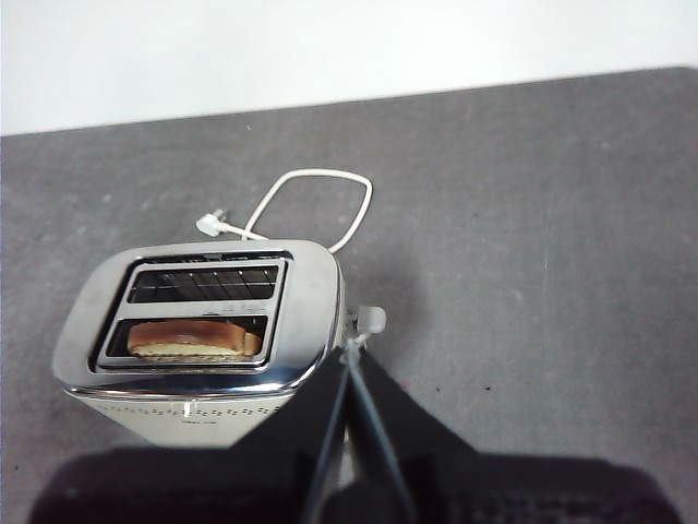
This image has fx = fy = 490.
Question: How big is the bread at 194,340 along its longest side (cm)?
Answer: 9.9 centimeters

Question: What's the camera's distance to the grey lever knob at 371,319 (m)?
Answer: 0.444 meters

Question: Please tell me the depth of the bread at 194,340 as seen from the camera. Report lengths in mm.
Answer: 366 millimeters

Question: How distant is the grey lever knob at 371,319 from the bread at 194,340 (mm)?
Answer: 155 millimeters

